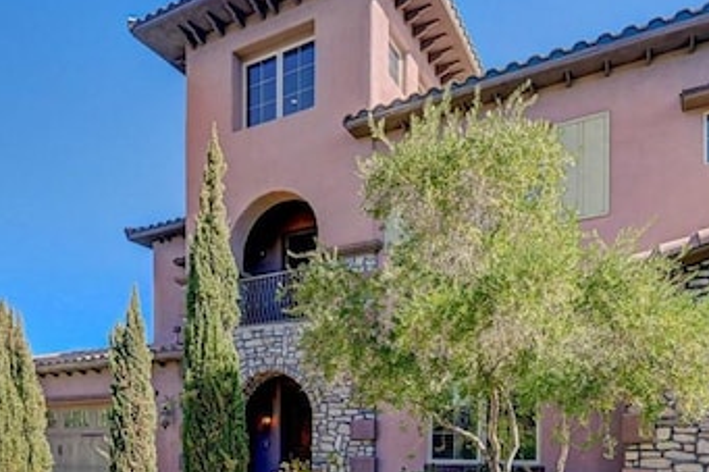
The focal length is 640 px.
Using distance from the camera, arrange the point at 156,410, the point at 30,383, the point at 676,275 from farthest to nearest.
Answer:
the point at 156,410 > the point at 676,275 > the point at 30,383

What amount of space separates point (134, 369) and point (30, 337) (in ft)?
24.2

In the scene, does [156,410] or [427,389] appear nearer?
[427,389]

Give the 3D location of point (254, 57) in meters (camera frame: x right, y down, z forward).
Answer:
(-2.32, -4.08, 14.49)

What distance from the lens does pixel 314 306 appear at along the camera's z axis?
7567mm

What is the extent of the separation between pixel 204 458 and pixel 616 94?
8.75 m

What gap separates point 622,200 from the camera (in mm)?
10949

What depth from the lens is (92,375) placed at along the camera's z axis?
1584 cm

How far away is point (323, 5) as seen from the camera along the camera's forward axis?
1328cm

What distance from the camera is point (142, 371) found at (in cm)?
1308

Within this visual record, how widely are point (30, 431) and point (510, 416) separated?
5.52 metres

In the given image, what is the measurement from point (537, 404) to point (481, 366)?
139 centimetres

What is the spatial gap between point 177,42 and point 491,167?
10674 mm

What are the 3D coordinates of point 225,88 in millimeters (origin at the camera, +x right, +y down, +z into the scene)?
(-2968, -3346, 14320)

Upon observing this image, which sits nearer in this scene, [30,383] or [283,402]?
[30,383]

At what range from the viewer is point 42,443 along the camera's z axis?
5795 mm

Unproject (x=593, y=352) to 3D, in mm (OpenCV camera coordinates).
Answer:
(2462, 1219, 6854)

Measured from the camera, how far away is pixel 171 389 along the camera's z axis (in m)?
14.2

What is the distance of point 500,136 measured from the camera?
707cm

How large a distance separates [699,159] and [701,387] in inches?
188

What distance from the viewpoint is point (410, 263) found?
23.1 feet

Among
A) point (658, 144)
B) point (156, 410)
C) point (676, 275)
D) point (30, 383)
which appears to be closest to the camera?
point (30, 383)

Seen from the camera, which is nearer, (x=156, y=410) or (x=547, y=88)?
(x=547, y=88)
